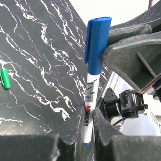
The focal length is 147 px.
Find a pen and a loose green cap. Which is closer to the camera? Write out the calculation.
Pen: at (90, 91), depth ~ 12.2 cm
Loose green cap: at (5, 78), depth ~ 29.6 cm
Depths: 12.2 < 29.6
Closer to the camera: pen
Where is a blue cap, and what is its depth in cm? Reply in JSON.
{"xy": [95, 44], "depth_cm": 10.1}
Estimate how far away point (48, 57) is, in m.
0.41
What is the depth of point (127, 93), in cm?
45.2
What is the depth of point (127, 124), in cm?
64.0
